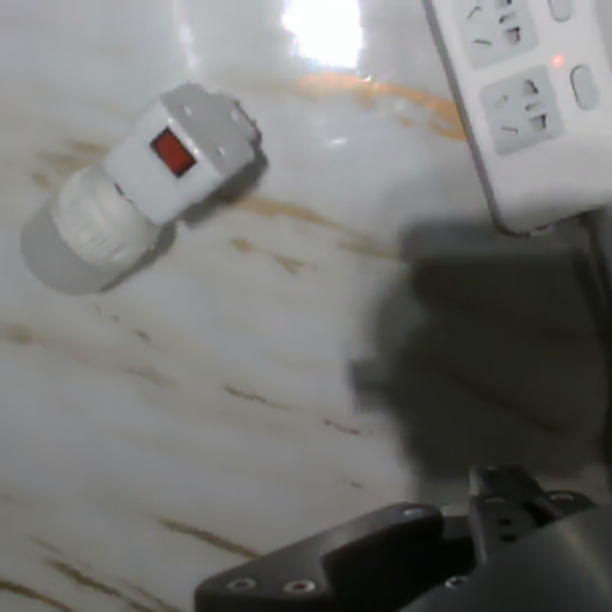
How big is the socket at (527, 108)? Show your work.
Real size ≈ 3.3 cm
Endpoints: (489, 122), (555, 99)
Size in the image = sqrt((555 - 489)^2 + (122 - 99)^2) = 70 px
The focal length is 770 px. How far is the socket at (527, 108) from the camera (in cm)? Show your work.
Depth = focal length * real size / size in the image = 770 * 3.3 / 70 = 36.3 cm
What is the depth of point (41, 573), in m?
0.459
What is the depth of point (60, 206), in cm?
35.6
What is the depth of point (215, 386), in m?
0.430
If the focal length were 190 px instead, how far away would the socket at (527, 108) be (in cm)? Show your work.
Depth = focal length * real size / size in the image = 190 * 3.3 / 70 = 9.0 cm
